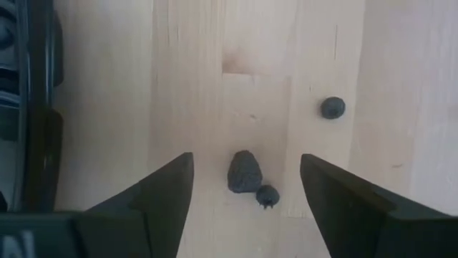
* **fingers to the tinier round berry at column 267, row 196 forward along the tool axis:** 34 millimetres
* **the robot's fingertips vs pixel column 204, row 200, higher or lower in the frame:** higher
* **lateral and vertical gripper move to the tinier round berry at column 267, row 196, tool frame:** right by 15 millimetres and down by 41 millimetres
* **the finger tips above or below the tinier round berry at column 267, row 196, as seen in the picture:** above
